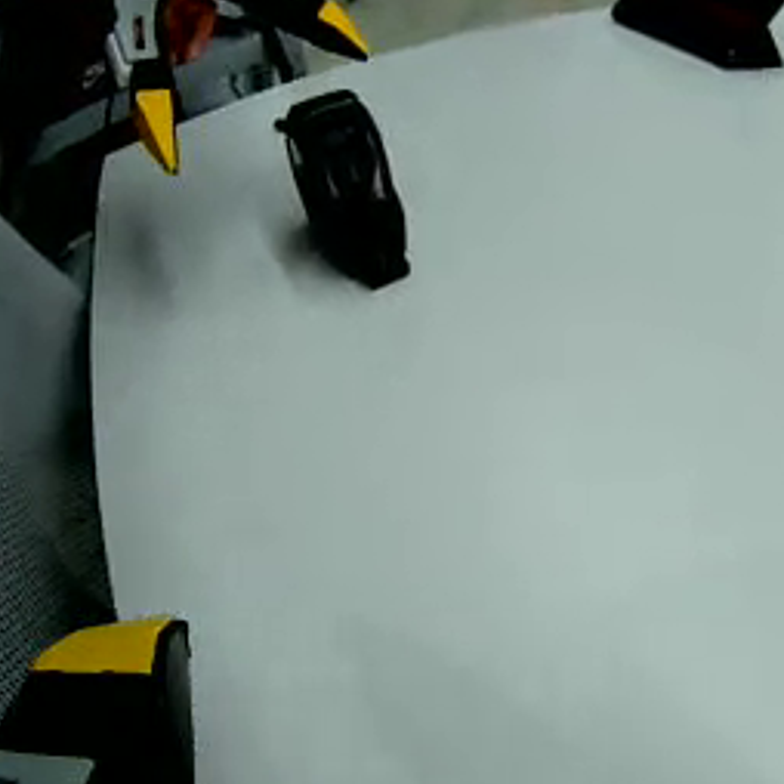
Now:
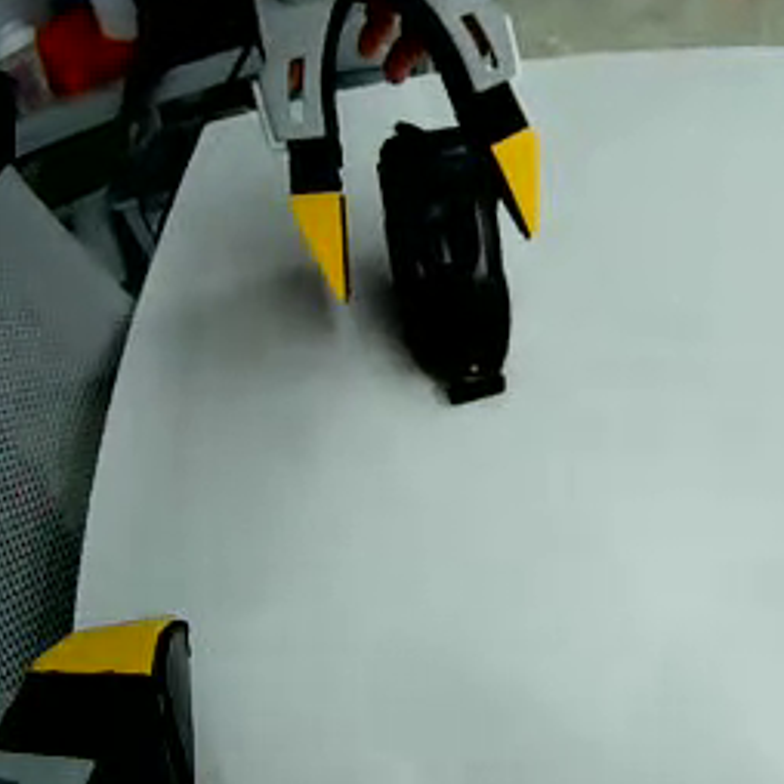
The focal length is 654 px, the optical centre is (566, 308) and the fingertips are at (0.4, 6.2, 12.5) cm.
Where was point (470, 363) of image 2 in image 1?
[379, 255]
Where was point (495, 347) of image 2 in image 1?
[396, 241]
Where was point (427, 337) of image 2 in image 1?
[342, 249]
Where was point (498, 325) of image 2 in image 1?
[396, 227]
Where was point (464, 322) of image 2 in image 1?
[370, 227]
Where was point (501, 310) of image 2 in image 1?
[397, 217]
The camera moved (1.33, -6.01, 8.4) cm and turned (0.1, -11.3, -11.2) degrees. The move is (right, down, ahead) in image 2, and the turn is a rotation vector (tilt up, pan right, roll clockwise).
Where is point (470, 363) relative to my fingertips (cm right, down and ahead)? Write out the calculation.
In image 1: (379, 255)
Lens distortion: small
Without the rotation = (379, 255) rotated by (-0.1, 11.3, 11.2) degrees = (525, 236)
Shift in y = 236 - 363 = -127 px
Pixels from centre = 236 - 308 = -72 px
Depth = (focal length * move down - pixels from centre * move ahead) / shift = (654 * (-6.01) - (-72) * 8.4) / (-127) = (-3930.54 - (-604.8)) / (-127) = -3325.74 / (-127) = 26.2 cm
Right of the camera = (x - centre x) * depth / focal length = (470 - 566) * 26.2 / 654 = -3.8 cm
Down from the camera = (y - centre y) * depth / focal length = (363 - 308) * 26.2 / 654 = 2.2 cm
From the fingertips = (right, down, depth) - fingertips = (-3.8, 2.2, 26.2) - (0.4, 6.2, 12.5) = (-4.2, -4.0, 13.7) cm
Between the fingers? no
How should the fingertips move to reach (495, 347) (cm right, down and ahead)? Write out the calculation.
In image 1: (396, 241)
Lens distortion: small
Without the rotation = (396, 241) rotated by (-0.1, 11.3, 11.2) degrees = (543, 226)
Shift in y = 226 - 347 = -121 px
Pixels from centre = 226 - 308 = -82 px
Depth = (focal length * move down - pixels from centre * move ahead) / shift = (654 * (-6.01) - (-82) * 8.4) / (-121) = (-3930.54 - (-688.8)) / (-121) = -3241.74 / (-121) = 26.8 cm
Right of the camera = (x - centre x) * depth / focal length = (495 - 566) * 26.8 / 654 = -2.9 cm
Down from the camera = (y - centre y) * depth / focal length = (347 - 308) * 26.8 / 654 = 1.6 cm
From the fingertips = (right, down, depth) - fingertips = (-2.9, 1.6, 26.8) - (0.4, 6.2, 12.5) = (-3.3, -4.6, 14.3) cm
Between the fingers? no
